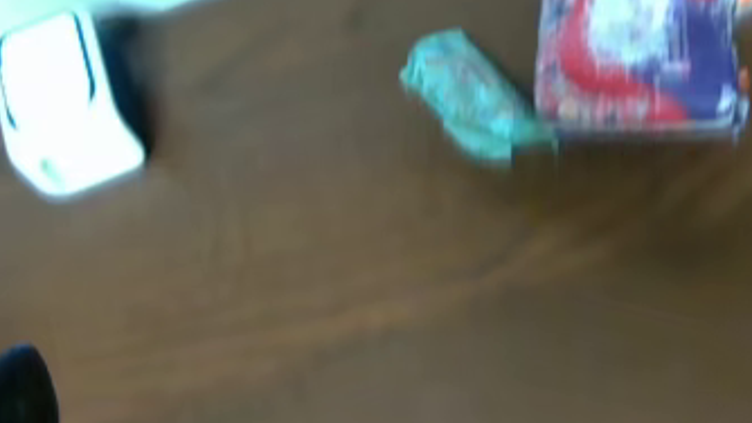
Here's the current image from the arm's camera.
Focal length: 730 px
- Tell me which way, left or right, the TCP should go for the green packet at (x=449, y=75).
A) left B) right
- B) right
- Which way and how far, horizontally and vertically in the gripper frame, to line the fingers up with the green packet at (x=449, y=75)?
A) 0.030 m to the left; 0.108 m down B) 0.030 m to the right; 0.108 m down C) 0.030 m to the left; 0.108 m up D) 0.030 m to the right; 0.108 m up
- B) 0.030 m to the right; 0.108 m down
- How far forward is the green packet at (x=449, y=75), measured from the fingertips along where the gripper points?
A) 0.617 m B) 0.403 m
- B) 0.403 m
